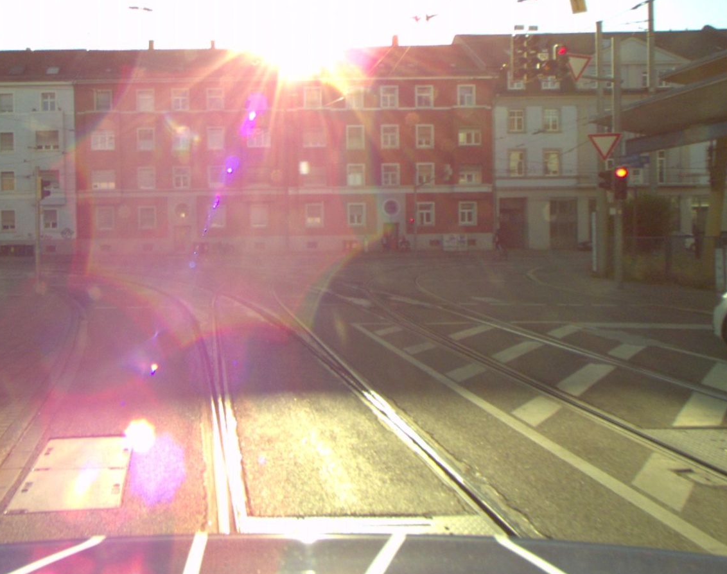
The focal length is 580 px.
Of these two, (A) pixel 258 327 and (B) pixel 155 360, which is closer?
(B) pixel 155 360

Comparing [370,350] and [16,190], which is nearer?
[370,350]

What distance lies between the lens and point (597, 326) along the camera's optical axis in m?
11.7

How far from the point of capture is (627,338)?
10.4 meters

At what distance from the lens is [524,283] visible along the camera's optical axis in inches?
817

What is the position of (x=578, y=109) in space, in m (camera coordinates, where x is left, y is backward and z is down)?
(-17.37, -56.44, -15.52)

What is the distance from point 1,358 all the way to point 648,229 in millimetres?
23161

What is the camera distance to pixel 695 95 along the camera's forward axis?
1627 centimetres

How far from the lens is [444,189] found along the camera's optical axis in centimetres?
5387

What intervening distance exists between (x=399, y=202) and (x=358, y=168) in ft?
15.0

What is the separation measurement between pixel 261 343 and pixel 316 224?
43108 mm

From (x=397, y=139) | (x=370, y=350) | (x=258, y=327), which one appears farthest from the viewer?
(x=397, y=139)

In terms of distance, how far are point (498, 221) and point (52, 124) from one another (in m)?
39.3

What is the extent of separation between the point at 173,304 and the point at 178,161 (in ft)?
124

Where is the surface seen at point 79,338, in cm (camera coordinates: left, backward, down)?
(465, -882, 88)

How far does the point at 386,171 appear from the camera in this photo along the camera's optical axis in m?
52.5

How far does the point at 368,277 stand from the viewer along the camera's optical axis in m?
21.7

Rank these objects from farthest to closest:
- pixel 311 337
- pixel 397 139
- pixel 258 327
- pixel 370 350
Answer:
pixel 397 139 → pixel 258 327 → pixel 311 337 → pixel 370 350

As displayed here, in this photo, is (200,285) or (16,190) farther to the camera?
(16,190)

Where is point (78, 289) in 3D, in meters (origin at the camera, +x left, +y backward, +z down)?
(8.76, -16.55, 0.14)

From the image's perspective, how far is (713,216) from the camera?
58.3ft

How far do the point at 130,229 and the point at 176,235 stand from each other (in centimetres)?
406

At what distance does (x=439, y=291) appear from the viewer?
1718cm
